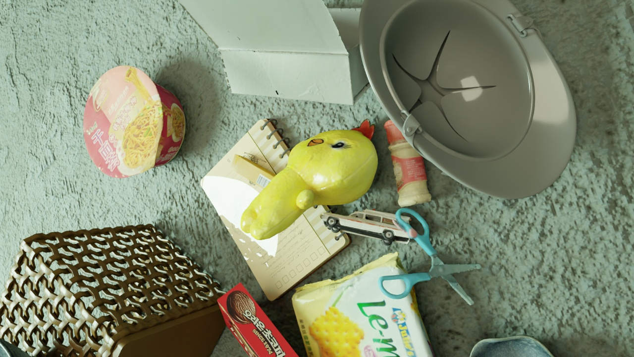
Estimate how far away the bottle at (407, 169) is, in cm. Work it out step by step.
Edges: (390, 119), (406, 206)
True size: about 10.8 cm
Apparent size = sqrt((406 - 390)^2 + (206 - 119)^2) = 88 px
Focal length: about 450 px
Distance = focal length * true size / apparent size = 450 * 10.8 / 88 = 55.2 cm
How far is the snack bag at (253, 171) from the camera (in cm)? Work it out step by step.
Edges: (232, 160), (269, 182)
True size: about 6.1 cm
Apparent size = sqrt((269 - 232)^2 + (182 - 160)^2) = 43 px
Distance = focal length * true size / apparent size = 450 * 6.1 / 43 = 63.8 cm
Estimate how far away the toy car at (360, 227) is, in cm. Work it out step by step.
Edges: (323, 222), (405, 231)
True size: about 10.4 cm
Apparent size = sqrt((405 - 323)^2 + (231 - 222)^2) = 82 px
Distance = focal length * true size / apparent size = 450 * 10.4 / 82 = 57.1 cm
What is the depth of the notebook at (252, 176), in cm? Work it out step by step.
Edges: (234, 145), (312, 272)
True size: about 21.7 cm
Apparent size = sqrt((312 - 234)^2 + (272 - 145)^2) = 149 px
Distance = focal length * true size / apparent size = 450 * 21.7 / 149 = 65.5 cm
